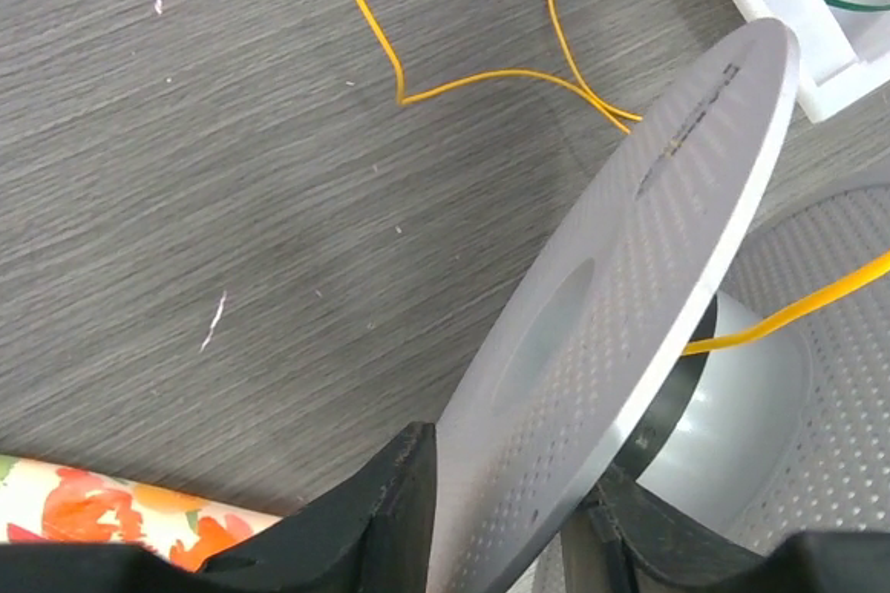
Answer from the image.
(1) right of the claw: the white box at 852,57?
Solution: yes
(2) How far is the white box at 852,57 in front of your fingers, counting only the gripper's forward direction? Roughly is fine.
Solution: 21 centimetres
